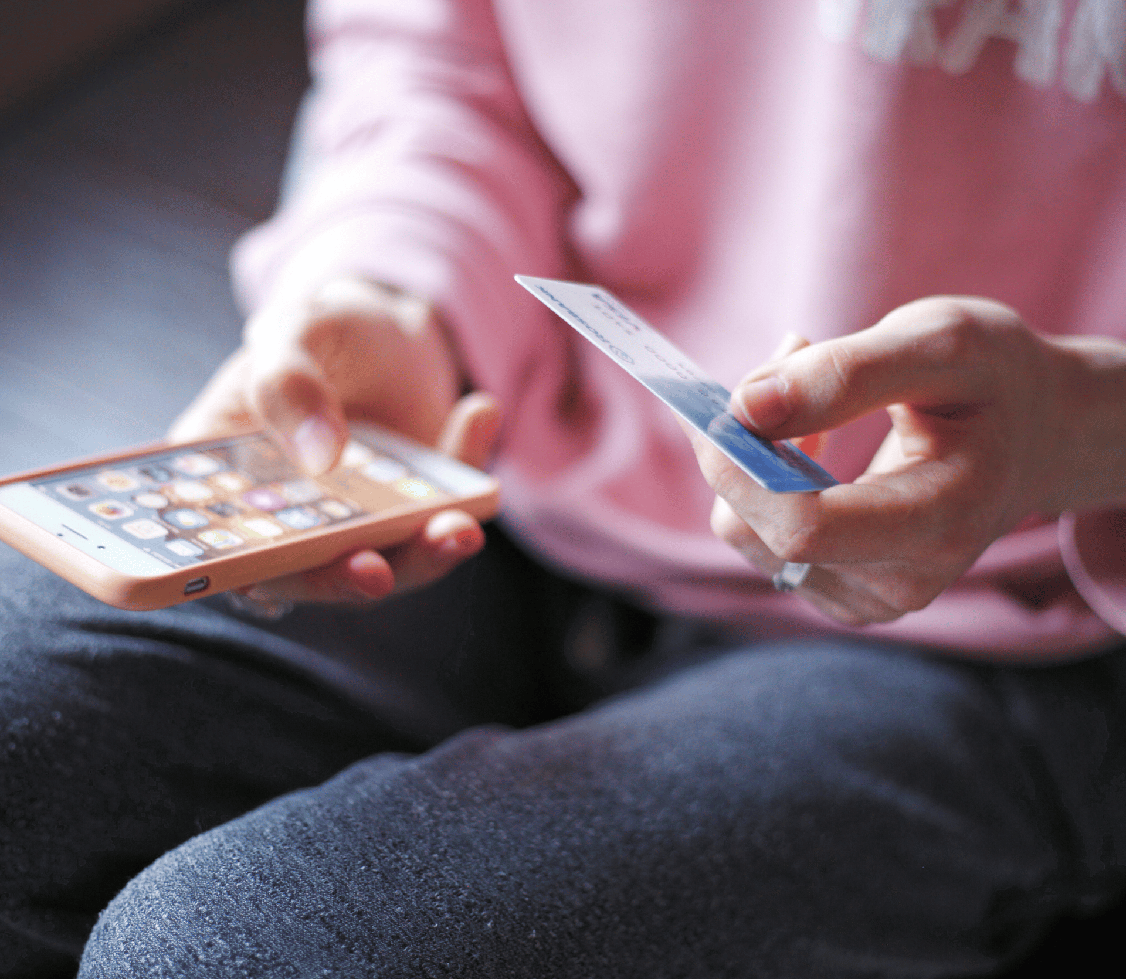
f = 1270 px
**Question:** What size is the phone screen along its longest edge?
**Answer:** 120 millimetres.

